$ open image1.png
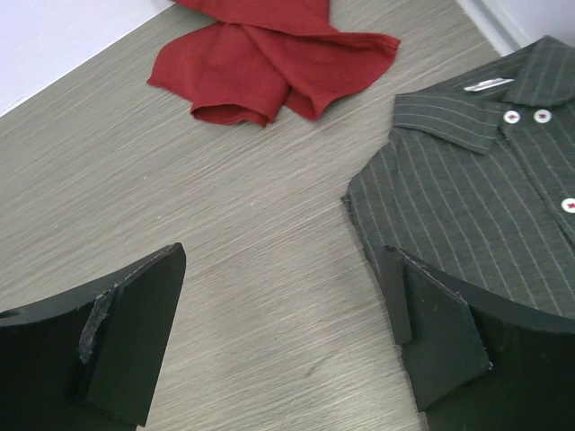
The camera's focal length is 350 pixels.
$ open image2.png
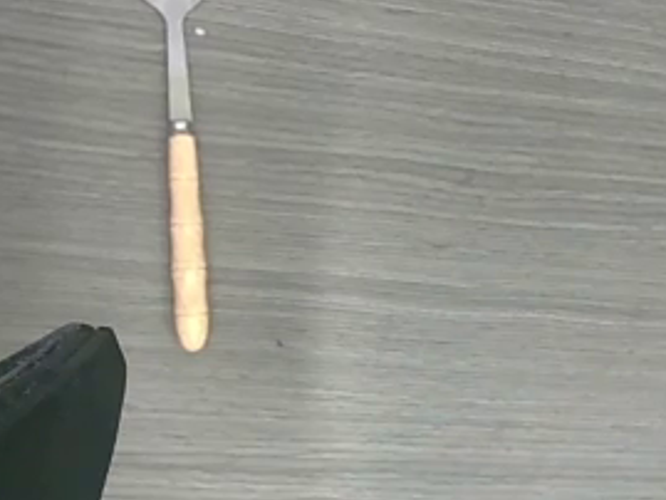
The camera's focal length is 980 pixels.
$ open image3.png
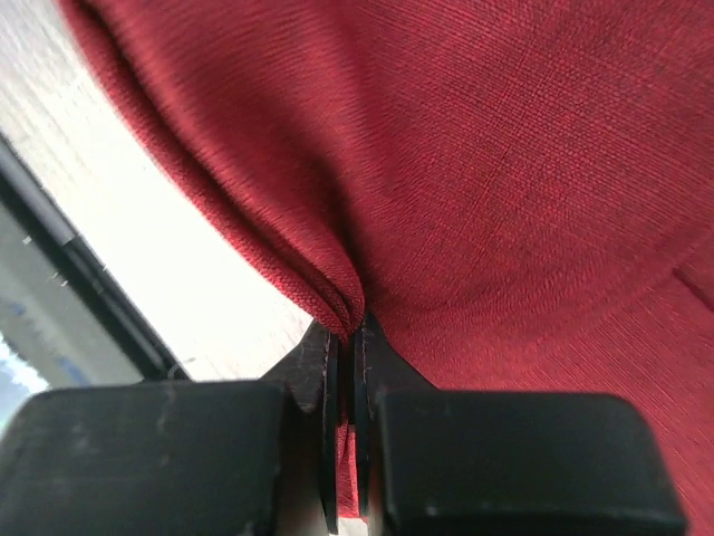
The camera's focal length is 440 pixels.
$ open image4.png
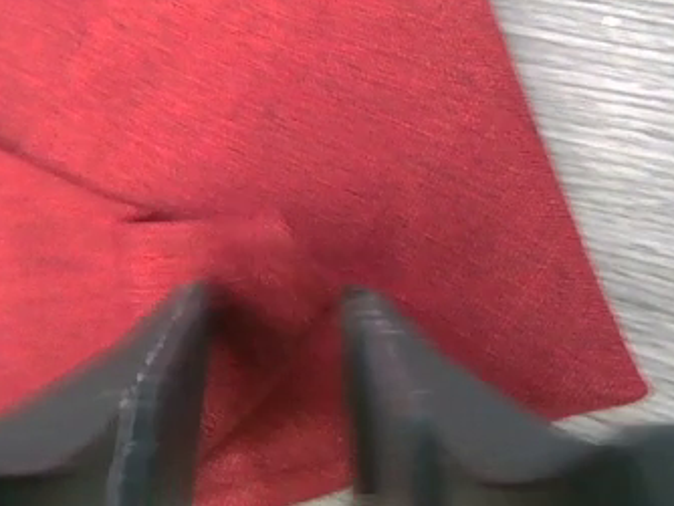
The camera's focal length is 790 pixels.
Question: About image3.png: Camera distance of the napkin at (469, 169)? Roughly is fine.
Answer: I'd say 0.12m.

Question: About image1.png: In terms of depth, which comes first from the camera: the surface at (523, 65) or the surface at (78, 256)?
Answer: Should be the surface at (523, 65).

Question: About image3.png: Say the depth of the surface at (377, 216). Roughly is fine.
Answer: About 0.13m from the camera.

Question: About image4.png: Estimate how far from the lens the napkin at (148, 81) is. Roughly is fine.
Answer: It's roughly 0.22m from the lens.

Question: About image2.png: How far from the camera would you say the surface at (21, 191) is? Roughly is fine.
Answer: That's 0.34m.

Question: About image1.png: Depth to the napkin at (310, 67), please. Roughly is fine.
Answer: 0.40m or so.

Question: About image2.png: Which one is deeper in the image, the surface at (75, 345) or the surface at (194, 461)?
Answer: Probably the surface at (194, 461).

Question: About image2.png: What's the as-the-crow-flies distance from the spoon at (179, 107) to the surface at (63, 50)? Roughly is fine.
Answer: About 0.04m.

